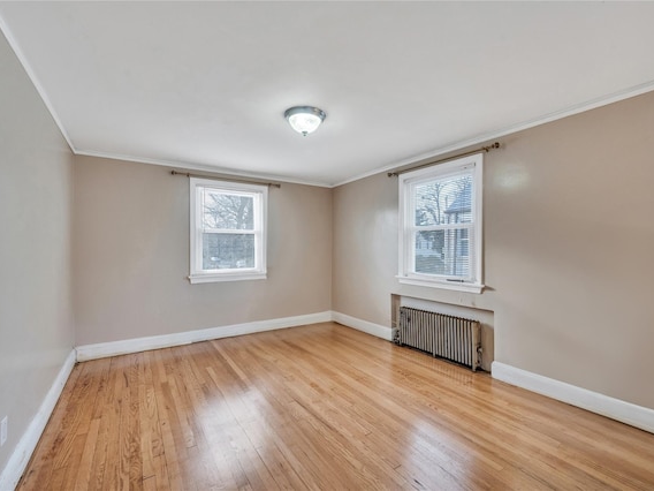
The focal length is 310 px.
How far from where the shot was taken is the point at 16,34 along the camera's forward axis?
165 cm

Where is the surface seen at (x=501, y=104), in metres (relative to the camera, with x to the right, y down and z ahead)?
(1.40, -1.13, 2.50)

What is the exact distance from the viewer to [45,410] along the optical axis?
7.56 ft

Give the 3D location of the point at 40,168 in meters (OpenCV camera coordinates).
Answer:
(-2.06, -0.55, 2.24)

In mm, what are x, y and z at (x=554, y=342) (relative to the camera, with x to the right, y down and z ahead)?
(1978, 848, 2698)

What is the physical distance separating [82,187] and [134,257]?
98 centimetres

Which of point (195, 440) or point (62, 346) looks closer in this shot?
point (195, 440)

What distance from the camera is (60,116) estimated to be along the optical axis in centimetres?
269

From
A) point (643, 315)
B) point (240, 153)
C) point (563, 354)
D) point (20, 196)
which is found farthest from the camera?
point (240, 153)

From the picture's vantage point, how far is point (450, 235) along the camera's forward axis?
11.8 feet

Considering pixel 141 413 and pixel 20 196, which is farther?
pixel 141 413

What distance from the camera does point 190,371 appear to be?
10.8 feet

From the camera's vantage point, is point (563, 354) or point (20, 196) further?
point (563, 354)

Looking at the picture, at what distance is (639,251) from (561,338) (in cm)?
89

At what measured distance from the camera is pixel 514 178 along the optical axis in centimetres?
297

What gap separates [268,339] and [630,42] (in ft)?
14.6

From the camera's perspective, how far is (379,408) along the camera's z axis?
2.54 m

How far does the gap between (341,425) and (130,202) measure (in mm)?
3568

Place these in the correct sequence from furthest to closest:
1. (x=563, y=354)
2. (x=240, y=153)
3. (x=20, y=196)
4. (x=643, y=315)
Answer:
(x=240, y=153) > (x=563, y=354) > (x=643, y=315) > (x=20, y=196)

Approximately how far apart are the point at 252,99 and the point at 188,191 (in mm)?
2331

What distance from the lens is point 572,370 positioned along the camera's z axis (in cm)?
258

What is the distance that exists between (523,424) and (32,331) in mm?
3481

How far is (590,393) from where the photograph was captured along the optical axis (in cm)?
248
